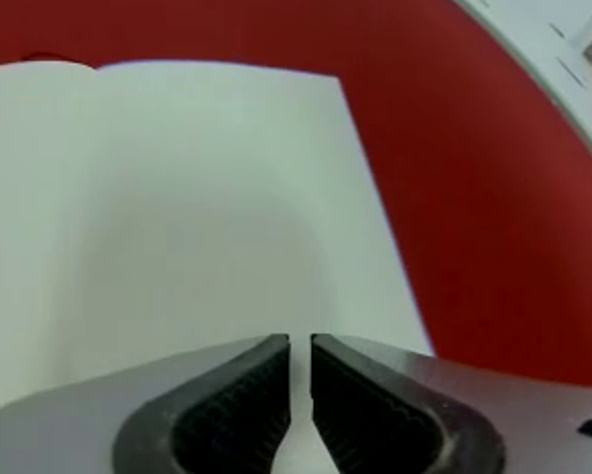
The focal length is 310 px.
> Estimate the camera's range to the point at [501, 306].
175 millimeters
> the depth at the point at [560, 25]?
789 millimeters
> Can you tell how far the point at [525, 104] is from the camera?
315 millimeters
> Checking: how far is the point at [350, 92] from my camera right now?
205 millimeters
